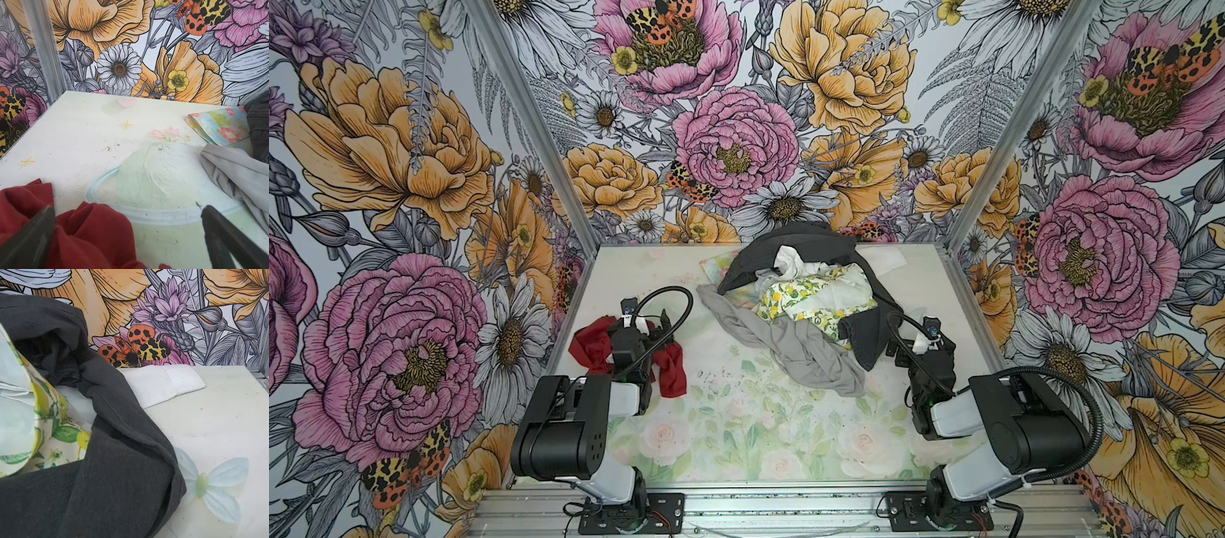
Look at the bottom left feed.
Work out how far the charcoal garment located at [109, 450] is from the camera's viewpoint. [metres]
Roughly 0.185m

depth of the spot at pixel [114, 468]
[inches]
Roughly 6.7in

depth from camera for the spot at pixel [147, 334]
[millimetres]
Roughly 469mm

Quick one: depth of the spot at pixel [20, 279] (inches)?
Roughly 17.4in

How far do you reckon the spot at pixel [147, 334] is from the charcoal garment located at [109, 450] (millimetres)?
Roughly 332mm

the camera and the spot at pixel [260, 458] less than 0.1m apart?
No

